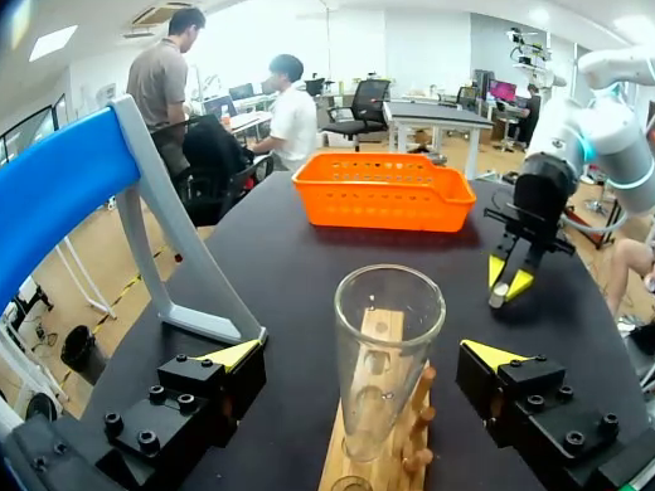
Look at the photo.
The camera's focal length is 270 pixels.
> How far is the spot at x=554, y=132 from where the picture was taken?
Approx. 253 mm
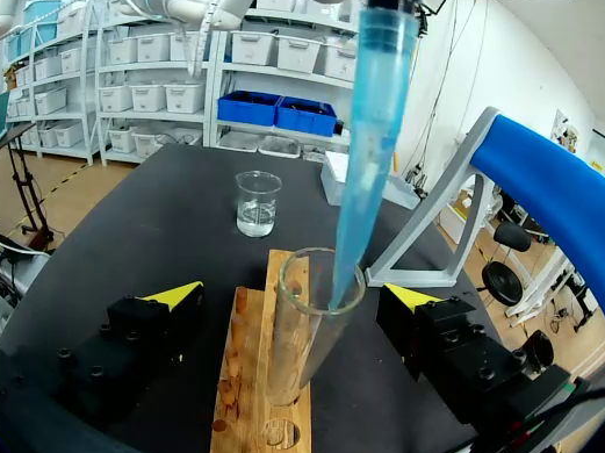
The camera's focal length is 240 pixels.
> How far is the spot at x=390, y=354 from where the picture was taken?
Approx. 247 mm
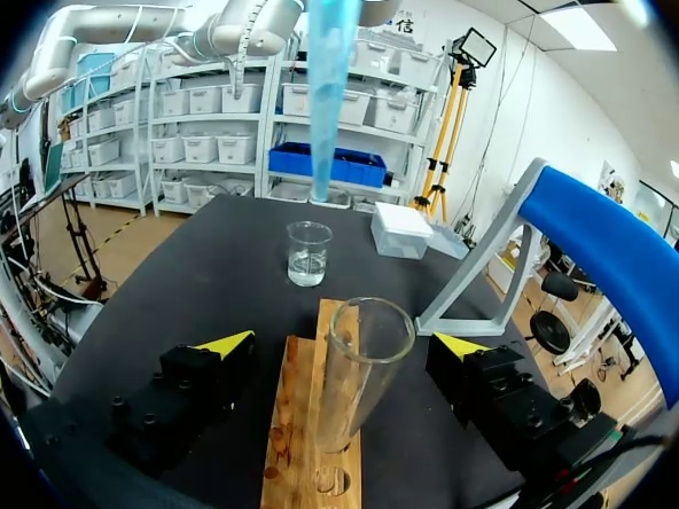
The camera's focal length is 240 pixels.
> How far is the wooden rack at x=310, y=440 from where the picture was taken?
Approx. 121 mm
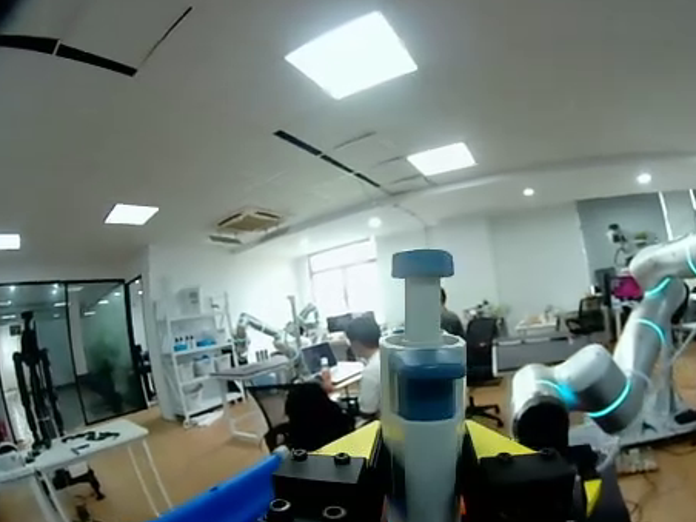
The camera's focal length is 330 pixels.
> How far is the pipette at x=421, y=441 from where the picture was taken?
Approx. 70 mm
